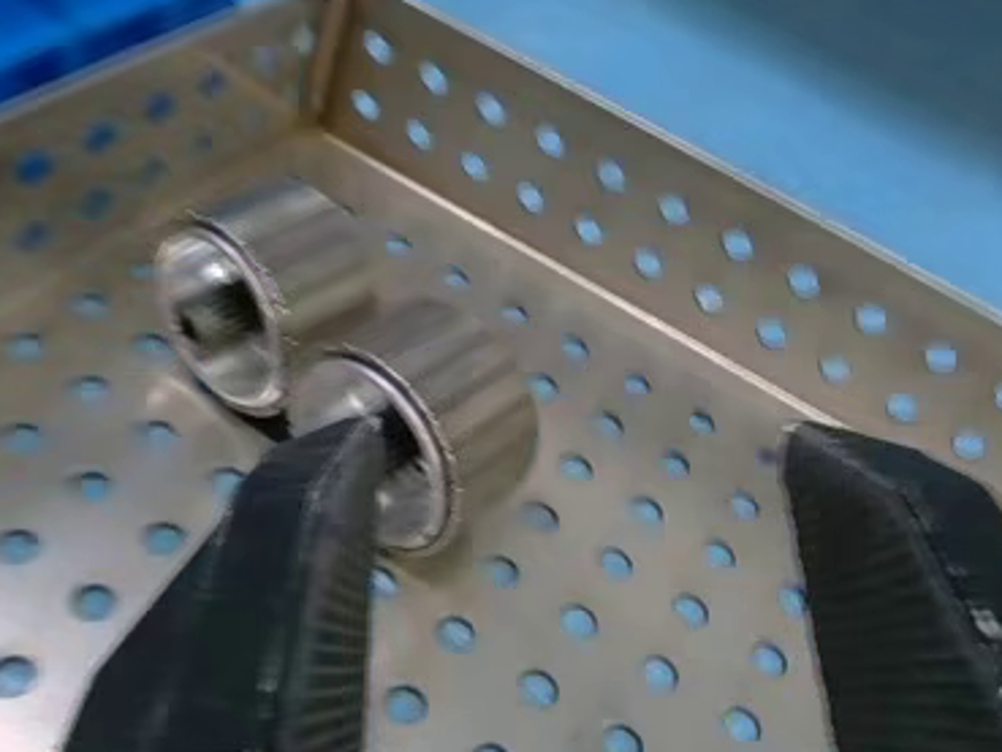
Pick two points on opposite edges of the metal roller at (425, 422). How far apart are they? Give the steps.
Real size ≈ 3.5 cm
Edges: (357, 333), (489, 505)
Apparent size = √((489 - 357)² + (505 - 333)²) = 217 px
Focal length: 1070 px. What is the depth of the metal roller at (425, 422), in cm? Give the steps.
Depth = focal length × real size / apparent size = 1070 × 3.5 / 217 = 17.3 cm
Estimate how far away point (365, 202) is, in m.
0.236
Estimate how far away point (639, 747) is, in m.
0.158
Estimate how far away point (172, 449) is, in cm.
17.2
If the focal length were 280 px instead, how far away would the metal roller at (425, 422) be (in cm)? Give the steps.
Depth = focal length × real size / apparent size = 280 × 3.5 / 217 = 4.5 cm
